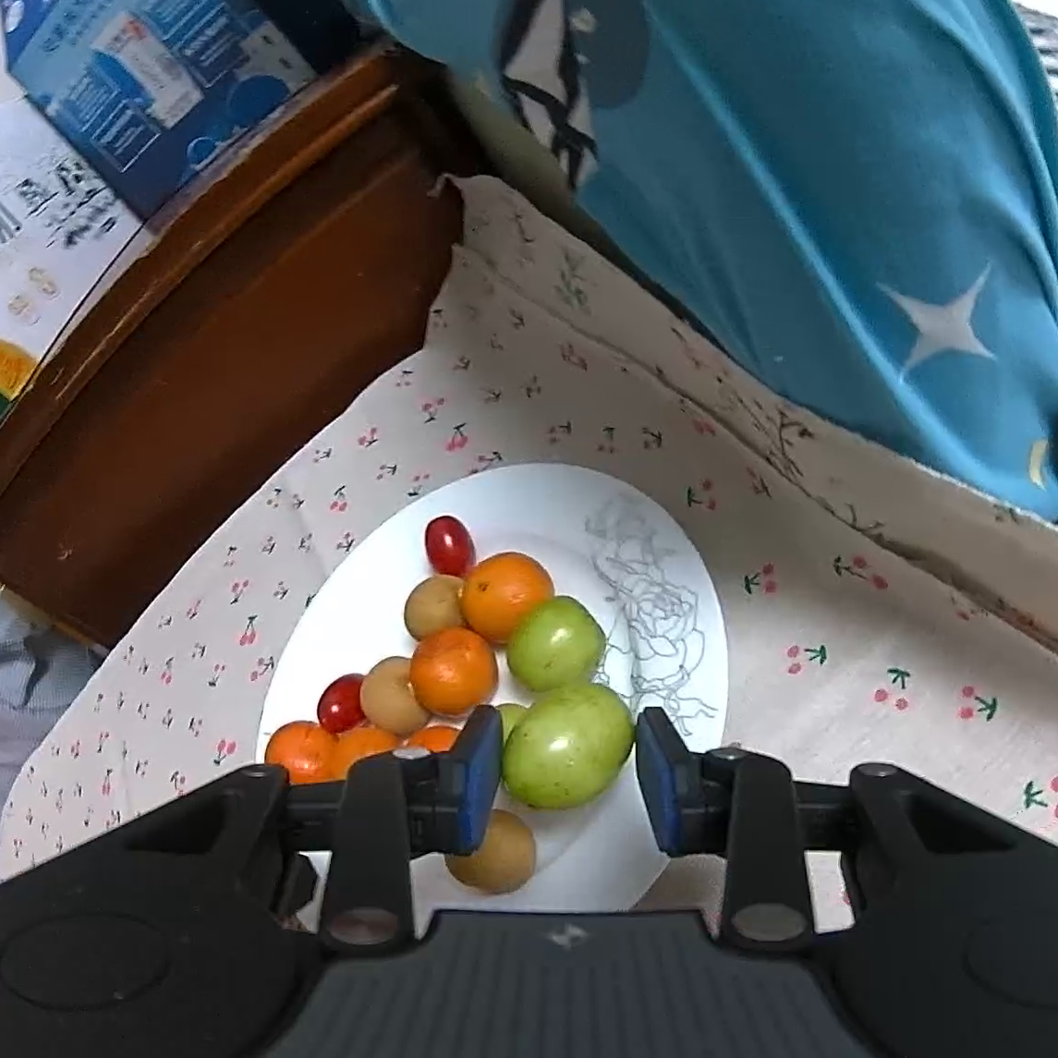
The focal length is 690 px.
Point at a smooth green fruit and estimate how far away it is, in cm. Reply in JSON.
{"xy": [566, 745], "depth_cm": 14.0}
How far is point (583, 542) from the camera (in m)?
0.259
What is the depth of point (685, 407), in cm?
23.8
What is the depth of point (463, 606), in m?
0.247
